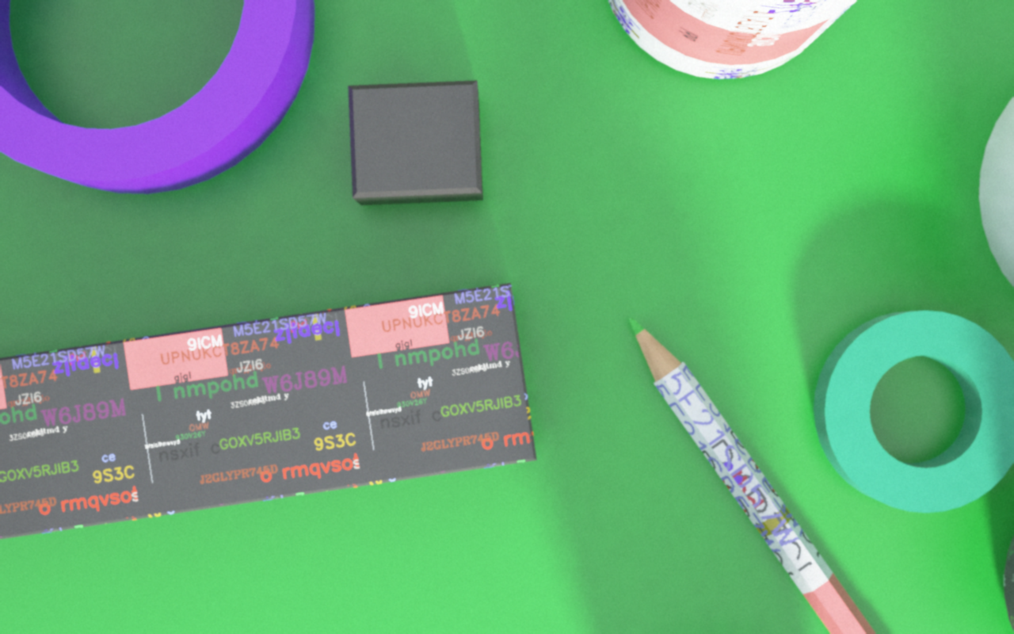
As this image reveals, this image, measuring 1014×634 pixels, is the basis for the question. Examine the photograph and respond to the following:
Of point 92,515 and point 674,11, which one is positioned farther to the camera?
point 92,515

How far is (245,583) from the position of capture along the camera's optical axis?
1.769ft

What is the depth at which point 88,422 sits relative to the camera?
0.501 meters

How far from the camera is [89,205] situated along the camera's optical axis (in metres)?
0.540

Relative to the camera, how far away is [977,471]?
52.1 centimetres

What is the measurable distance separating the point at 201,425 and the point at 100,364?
32 millimetres

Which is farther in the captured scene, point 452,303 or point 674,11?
point 452,303

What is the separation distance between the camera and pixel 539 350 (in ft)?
1.771

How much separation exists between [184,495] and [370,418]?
0.179 feet

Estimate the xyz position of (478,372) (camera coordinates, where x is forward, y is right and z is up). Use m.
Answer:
(0.501, -0.008, -0.015)

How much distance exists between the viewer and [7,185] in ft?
1.770

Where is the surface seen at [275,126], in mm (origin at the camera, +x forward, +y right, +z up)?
(537, -68, 56)

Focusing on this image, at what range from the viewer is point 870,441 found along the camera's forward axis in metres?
0.521

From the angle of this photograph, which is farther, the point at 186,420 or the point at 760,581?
the point at 760,581

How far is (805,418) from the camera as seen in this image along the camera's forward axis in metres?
0.540

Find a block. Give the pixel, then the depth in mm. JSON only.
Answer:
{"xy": [415, 143], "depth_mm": 506}

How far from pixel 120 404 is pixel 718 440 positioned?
169mm

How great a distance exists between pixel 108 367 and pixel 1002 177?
25.3 cm
